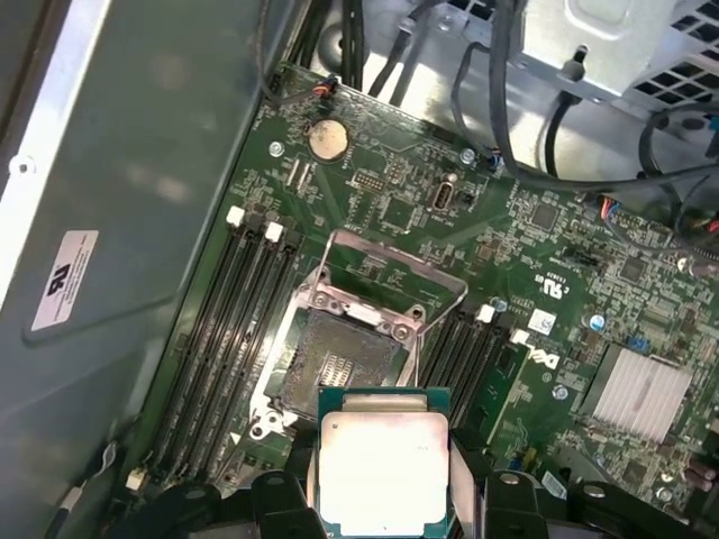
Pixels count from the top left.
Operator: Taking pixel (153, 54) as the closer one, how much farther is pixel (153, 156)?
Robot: Approx. 2.6 cm
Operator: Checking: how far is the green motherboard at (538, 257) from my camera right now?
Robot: Approx. 24.4 cm
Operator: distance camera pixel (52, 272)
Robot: Approx. 12.1 cm
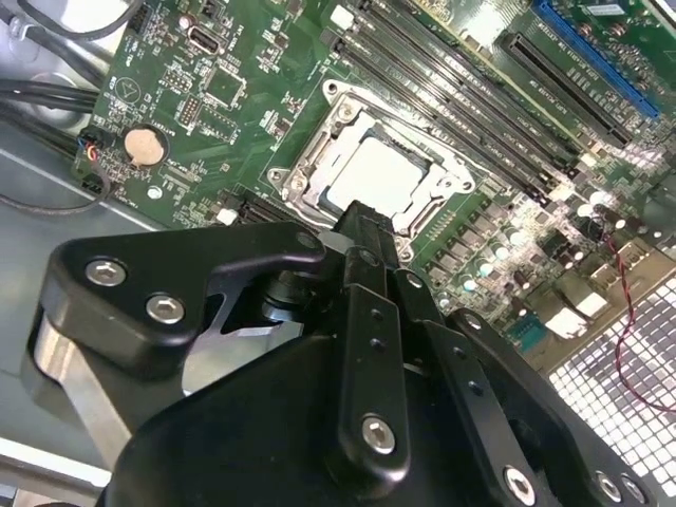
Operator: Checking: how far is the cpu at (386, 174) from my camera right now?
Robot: Approx. 23.1 cm
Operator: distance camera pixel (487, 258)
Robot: Approx. 26.9 cm
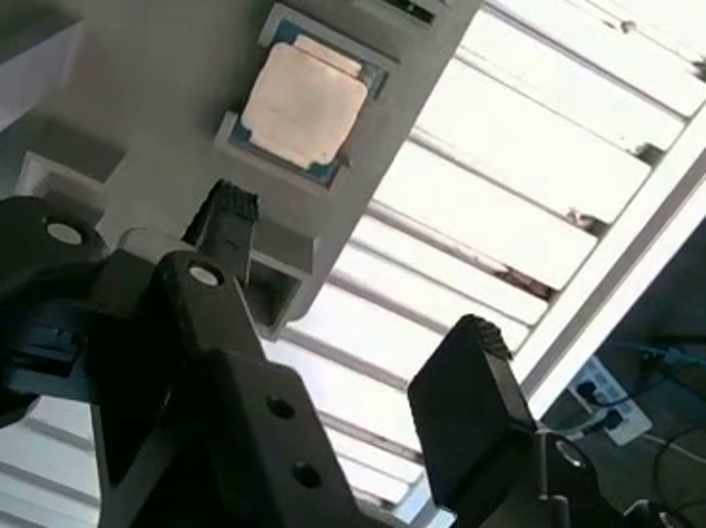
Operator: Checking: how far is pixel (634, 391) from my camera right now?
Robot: Approx. 136.6 cm
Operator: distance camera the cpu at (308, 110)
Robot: Approx. 31.6 cm
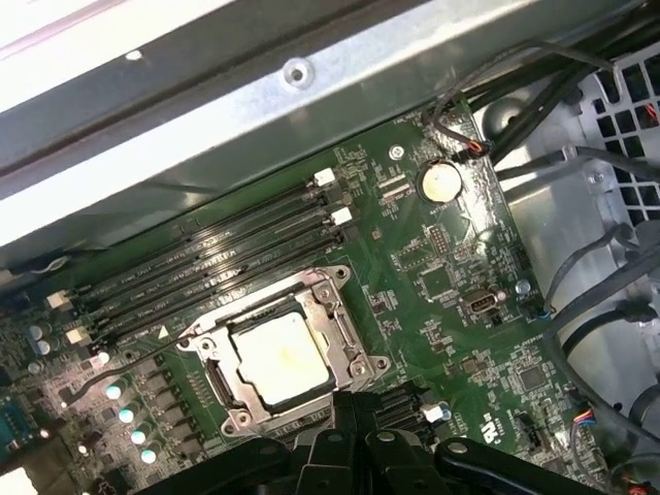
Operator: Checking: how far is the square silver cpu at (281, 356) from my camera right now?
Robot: Approx. 22.1 cm
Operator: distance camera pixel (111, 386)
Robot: Approx. 22.2 cm
